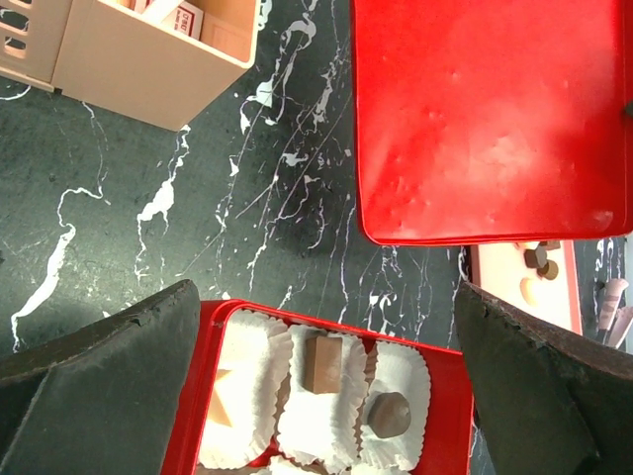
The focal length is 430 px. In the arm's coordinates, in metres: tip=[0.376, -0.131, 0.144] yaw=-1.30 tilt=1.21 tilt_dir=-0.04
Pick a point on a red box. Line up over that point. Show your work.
Red box: pixel (446, 450)
Where the gripper would land: (238, 303)
Error right in the picture ≈ 0.177 m
Error up in the picture ≈ -0.095 m
Picture right, in the arm's axes = (cos(yaw), sin(yaw)) = (cos(-1.30), sin(-1.30)) = (0.267, -0.964)
Picture up, in the arm's axes = (-sin(yaw), cos(yaw)) = (0.964, 0.267)
Move = error right × picture right + error up × picture up = 0.177 × (0.267, -0.964) + (-0.095) × (0.964, 0.267) = (-0.044, -0.196) m
New position = tip + move = (0.376, -0.131) + (-0.044, -0.196) = (0.332, -0.327) m
Distance to move = √((-0.044)² + (-0.196)²) = 0.201 m
Lined up before moving (within 0.02 m)? 0.201 ≥ 0.02, so no
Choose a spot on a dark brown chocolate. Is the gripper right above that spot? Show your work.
Dark brown chocolate: pixel (388, 420)
Where the gripper would land: (238, 303)
Error right in the picture ≈ 0.141 m
Error up in the picture ≈ -0.074 m
Picture right, in the arm's axes = (cos(yaw), sin(yaw)) = (cos(-1.30), sin(-1.30)) = (0.267, -0.964)
Picture up, in the arm's axes = (-sin(yaw), cos(yaw)) = (0.964, 0.267)
Move = error right × picture right + error up × picture up = 0.141 × (0.267, -0.964) + (-0.074) × (0.964, 0.267) = (-0.034, -0.156) m
New position = tip + move = (0.376, -0.131) + (-0.034, -0.156) = (0.342, -0.287) m
Distance to move = √((-0.034)² + (-0.156)²) = 0.160 m
Lined up (within 0.02 m)? 0.160 ≥ 0.02, so no
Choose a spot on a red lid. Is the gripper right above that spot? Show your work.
Red lid: pixel (498, 79)
Where the gripper would land: (238, 303)
Error right in the picture ≈ 0.147 m
Error up in the picture ≈ 0.147 m
Picture right, in the arm's axes = (cos(yaw), sin(yaw)) = (cos(-1.30), sin(-1.30)) = (0.267, -0.964)
Picture up, in the arm's axes = (-sin(yaw), cos(yaw)) = (0.964, 0.267)
Move = error right × picture right + error up × picture up = 0.147 × (0.267, -0.964) + 0.147 × (0.964, 0.267) = (0.181, -0.102) m
New position = tip + move = (0.376, -0.131) + (0.181, -0.102) = (0.557, -0.233) m
Distance to move = √(0.181² + (-0.102)²) = 0.208 m
Lined up (within 0.02 m)? 0.208 ≥ 0.02, so no
